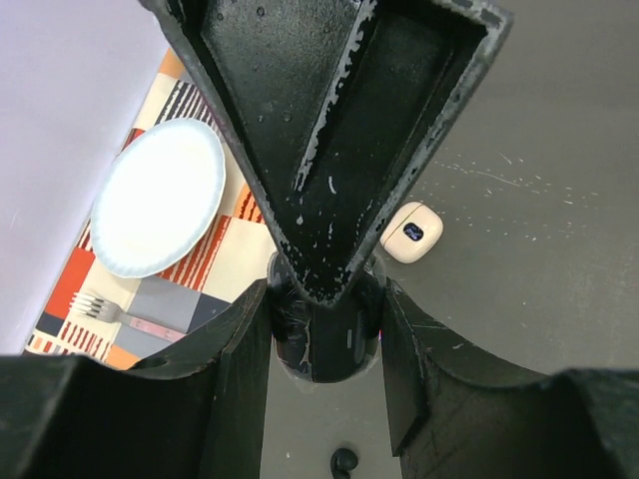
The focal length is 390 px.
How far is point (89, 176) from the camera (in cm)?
58.9
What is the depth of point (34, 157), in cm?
52.2
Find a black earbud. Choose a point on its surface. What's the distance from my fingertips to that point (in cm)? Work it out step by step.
Where the fingertips would meet: pixel (327, 290), depth ≈ 14.9 cm
Black earbud: pixel (344, 461), depth ≈ 31.0 cm
Forward = object depth − fingertip depth = 31.0 − 14.9 = 16.1 cm
Right of the fingertips ≈ 1.5 cm
Down from the fingertips ≈ 15.8 cm
Distance = √(forward² + right² + down²) = √(16.1² + 1.5² + 15.8²) = 22.6 cm
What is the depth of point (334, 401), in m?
0.340
